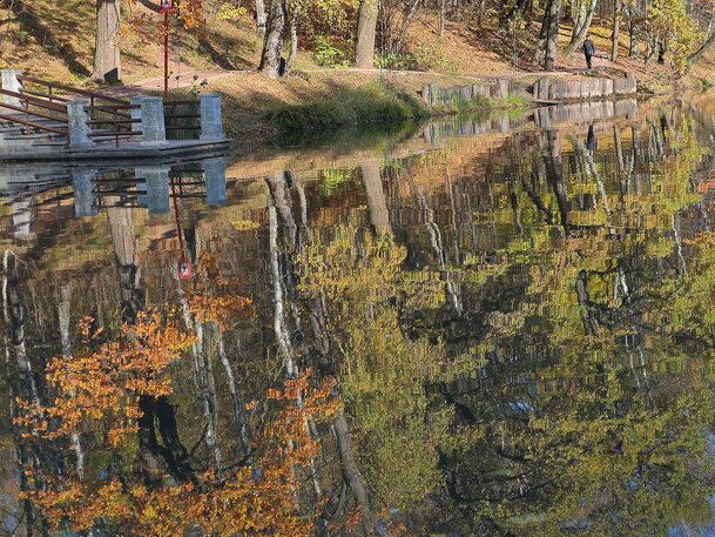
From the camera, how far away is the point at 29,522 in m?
5.61

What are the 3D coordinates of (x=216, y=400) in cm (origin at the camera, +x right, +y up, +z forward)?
(-84, -80, 723)

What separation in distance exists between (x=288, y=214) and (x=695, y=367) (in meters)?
8.48

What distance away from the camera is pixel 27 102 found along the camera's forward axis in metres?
25.6

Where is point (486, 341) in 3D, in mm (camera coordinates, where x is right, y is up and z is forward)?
(928, -524, 8375)

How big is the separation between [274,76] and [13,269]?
20.3 meters

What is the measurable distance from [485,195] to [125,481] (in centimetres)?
1105

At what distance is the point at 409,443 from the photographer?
20.8 feet

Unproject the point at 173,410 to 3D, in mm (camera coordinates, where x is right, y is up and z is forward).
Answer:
(-1079, -838, 7084)

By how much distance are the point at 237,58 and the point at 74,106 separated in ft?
45.3

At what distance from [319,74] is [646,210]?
19964 millimetres

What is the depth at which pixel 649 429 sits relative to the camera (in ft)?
20.7

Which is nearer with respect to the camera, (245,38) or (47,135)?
(47,135)

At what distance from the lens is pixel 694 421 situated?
21.0 feet

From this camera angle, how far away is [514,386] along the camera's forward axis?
727 centimetres

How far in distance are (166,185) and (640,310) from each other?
11899 mm

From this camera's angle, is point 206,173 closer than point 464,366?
No

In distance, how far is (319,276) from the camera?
1092 centimetres

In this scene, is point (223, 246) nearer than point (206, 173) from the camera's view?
Yes

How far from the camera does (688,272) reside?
1036cm

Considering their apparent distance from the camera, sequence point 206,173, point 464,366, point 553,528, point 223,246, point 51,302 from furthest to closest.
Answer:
point 206,173, point 223,246, point 51,302, point 464,366, point 553,528

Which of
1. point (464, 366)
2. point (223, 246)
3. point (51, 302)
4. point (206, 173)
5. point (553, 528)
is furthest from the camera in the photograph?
point (206, 173)

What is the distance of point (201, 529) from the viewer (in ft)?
17.6
